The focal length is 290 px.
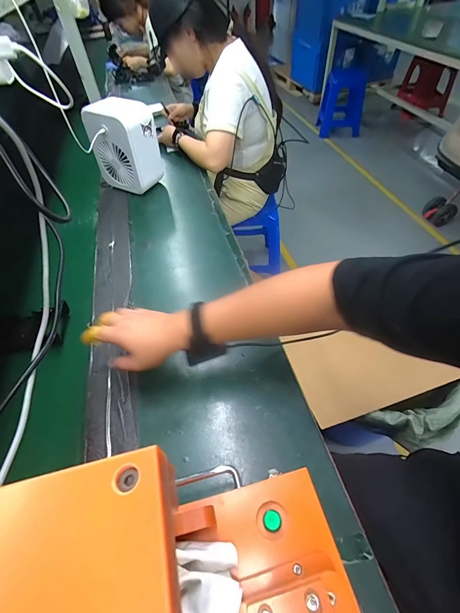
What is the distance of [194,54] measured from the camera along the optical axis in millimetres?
995

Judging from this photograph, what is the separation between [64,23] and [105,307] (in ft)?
3.713

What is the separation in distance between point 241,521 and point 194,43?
1.283 metres

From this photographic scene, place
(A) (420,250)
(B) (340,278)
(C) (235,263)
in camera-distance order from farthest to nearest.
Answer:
(A) (420,250) → (C) (235,263) → (B) (340,278)

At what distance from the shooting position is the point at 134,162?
808 millimetres

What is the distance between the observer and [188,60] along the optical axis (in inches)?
40.40

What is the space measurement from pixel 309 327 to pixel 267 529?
0.229m

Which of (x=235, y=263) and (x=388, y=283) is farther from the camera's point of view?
(x=235, y=263)

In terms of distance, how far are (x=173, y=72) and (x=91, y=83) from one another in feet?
4.883

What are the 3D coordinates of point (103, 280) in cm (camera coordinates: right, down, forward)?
(-28.5, -5.9, 64.9)

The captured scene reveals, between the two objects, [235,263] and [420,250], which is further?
[420,250]

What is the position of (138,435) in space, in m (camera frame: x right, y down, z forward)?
(-0.137, 0.195, 0.435)

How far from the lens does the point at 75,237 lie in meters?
0.817

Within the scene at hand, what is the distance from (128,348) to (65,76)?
1433mm

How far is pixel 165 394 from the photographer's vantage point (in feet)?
1.581

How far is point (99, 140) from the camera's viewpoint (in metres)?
0.814

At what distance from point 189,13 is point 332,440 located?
1.520 metres

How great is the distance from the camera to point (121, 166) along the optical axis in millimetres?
843

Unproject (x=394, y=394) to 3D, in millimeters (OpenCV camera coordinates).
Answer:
(398, 213, 698)

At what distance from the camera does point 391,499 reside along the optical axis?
43.6 centimetres

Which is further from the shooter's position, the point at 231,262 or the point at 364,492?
the point at 231,262

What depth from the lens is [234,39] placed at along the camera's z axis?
3.205 feet

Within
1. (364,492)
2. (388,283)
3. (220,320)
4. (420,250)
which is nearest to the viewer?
(388,283)
